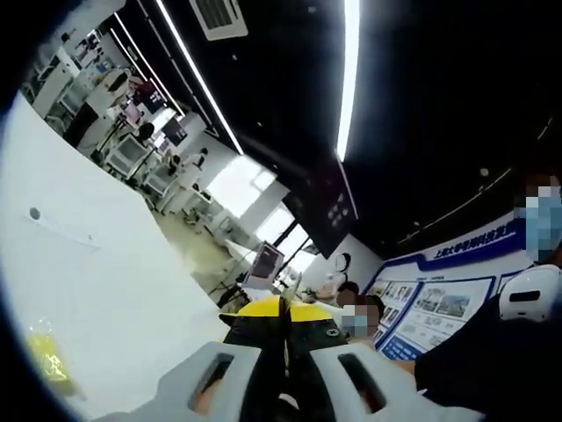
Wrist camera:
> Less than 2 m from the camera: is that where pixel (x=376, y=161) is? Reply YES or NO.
NO
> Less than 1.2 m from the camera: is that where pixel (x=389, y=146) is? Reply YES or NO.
NO
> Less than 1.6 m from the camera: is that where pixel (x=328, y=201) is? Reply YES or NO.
YES
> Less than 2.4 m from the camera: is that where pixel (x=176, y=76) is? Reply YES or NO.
NO
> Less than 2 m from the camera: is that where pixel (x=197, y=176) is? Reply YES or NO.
NO
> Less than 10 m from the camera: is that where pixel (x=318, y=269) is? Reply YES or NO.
YES
